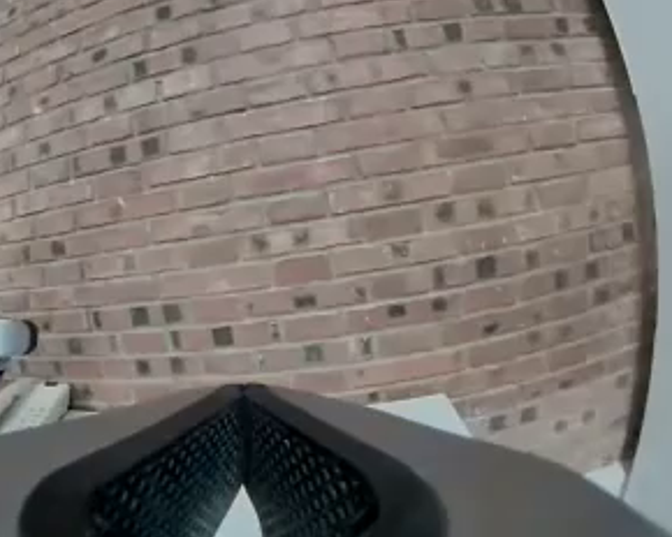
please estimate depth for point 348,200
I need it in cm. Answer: 65.9 centimeters
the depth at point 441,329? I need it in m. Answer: 0.718 meters
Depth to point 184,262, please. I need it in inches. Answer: 25.9 inches
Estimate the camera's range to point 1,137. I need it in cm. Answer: 56.5 centimeters
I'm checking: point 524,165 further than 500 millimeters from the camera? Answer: yes
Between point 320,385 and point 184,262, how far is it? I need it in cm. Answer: 37.6 centimeters
